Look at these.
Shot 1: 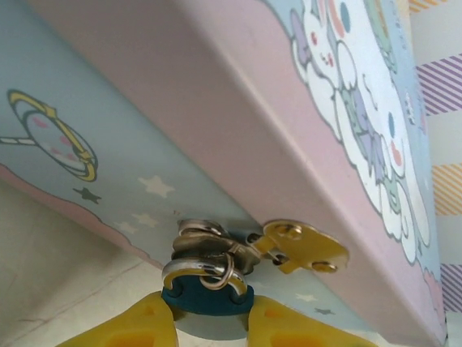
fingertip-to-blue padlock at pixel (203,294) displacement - Left: 0.3 centimeters; up: 1.5 centimeters; back: 0.7 centimeters
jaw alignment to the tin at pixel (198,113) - Left: 0.3 centimeters; up: 6.2 centimeters
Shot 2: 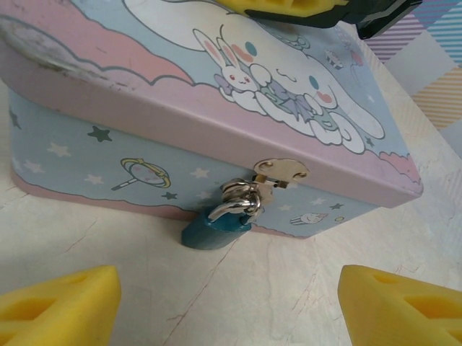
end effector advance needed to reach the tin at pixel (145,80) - 0.8 centimeters
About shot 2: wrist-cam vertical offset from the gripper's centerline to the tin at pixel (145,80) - Up: 6.2 centimeters
